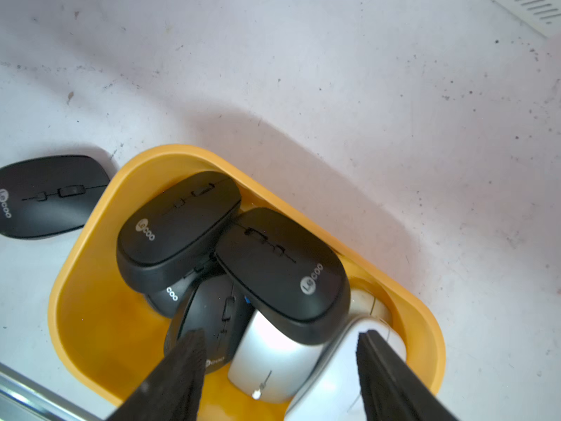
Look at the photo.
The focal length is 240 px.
As viewed from the wrist camera, by how much is the white mouse at (x=329, y=399) above or below the gripper's line, in inches? Leave out the unit. Positive means up.
Answer:
-4.0
my fingertips and the black mouse at (x=39, y=196): how far apart, in inches? Leave out the unit.
Answer:
8.6
Am I to the right of the white mouse at (x=329, y=399), meaning I should slide left? Reply YES or NO.
Answer:
NO
How far is the white mouse at (x=329, y=399) beyond where the jaws currently end, along the gripper axis, in inches? Leave out the unit.
Answer:
1.3
